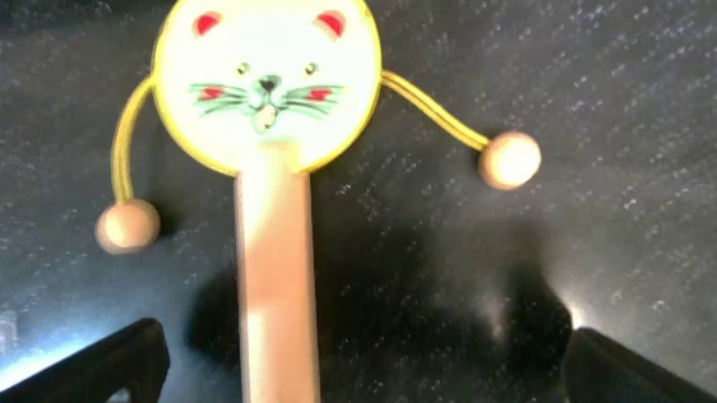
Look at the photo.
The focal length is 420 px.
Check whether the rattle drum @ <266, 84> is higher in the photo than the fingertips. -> Yes
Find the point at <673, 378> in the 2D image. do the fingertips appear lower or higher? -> Higher
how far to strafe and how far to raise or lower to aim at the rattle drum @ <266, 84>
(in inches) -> Left 0.8 inches, up 2.2 inches
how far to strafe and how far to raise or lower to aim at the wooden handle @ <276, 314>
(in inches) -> Left 0.7 inches, up 0.7 inches
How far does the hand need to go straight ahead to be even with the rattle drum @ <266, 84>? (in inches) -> 0.3 inches
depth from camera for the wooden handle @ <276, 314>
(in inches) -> 3.1 inches
